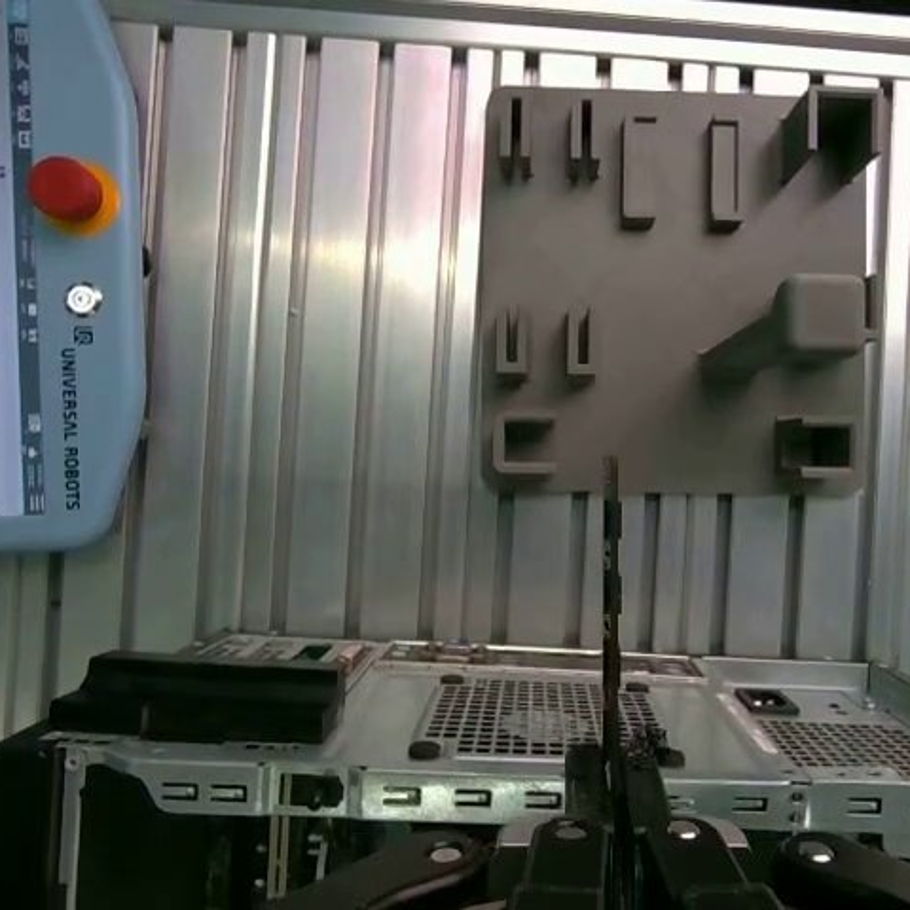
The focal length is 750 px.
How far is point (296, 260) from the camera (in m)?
0.40
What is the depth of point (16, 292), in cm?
36.5
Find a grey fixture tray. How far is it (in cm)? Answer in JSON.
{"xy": [675, 308], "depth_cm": 40.3}
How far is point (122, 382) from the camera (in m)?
0.36
